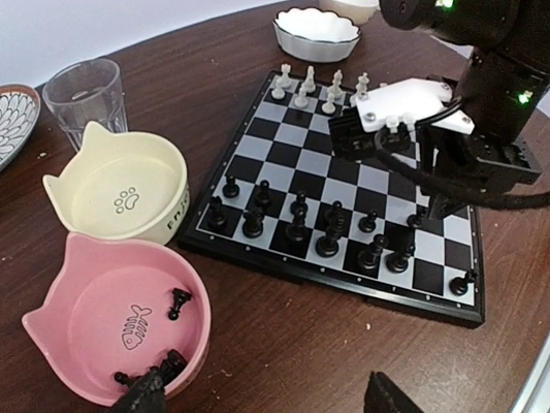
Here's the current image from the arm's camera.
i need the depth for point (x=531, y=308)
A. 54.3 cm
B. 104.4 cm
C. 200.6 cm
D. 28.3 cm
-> D.
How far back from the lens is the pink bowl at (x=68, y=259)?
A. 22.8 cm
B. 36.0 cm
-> A.
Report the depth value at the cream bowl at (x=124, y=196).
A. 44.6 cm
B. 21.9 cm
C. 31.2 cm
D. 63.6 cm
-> C.
